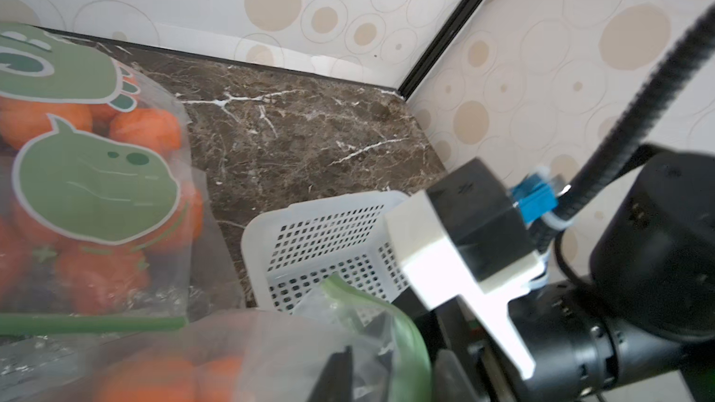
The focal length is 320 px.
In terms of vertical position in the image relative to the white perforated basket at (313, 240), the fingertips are further down.
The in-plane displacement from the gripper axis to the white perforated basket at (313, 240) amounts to 10 cm left and 15 cm down.
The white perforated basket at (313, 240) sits 33 cm from the gripper's fingertips.
